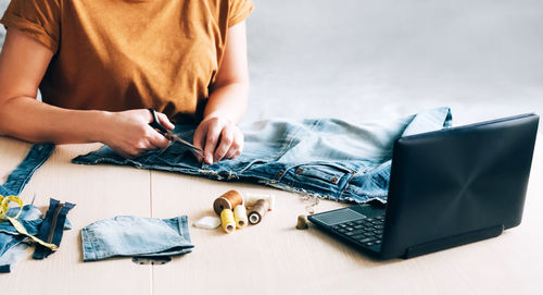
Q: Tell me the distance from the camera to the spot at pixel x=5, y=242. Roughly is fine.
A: 1.4 m
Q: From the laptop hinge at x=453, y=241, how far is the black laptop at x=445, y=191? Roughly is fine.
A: 0.1 m
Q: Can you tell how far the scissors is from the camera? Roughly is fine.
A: 1.8 m
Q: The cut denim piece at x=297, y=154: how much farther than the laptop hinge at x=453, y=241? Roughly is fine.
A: 0.4 m
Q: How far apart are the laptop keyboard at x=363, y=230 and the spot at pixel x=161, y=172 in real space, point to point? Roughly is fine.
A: 0.4 m
